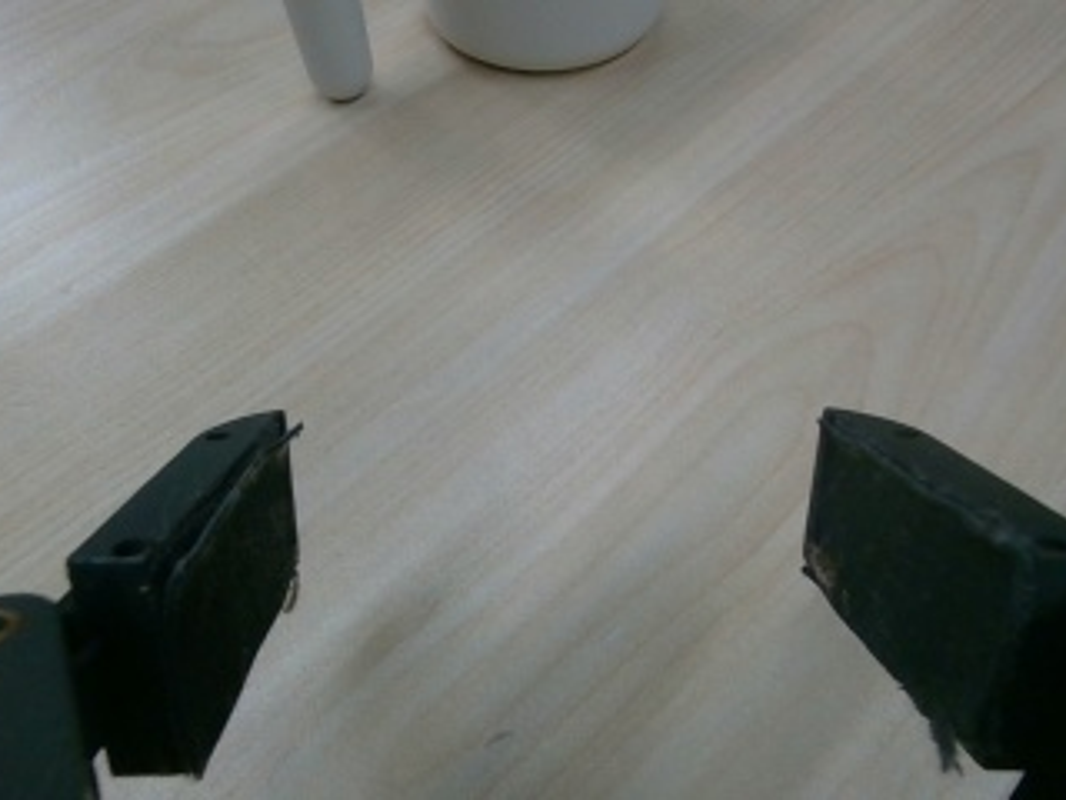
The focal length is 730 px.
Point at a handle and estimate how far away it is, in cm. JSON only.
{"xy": [331, 65], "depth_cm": 18.3}
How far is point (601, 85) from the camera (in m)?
0.20
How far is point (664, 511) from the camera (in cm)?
13.3
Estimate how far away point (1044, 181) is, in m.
0.17
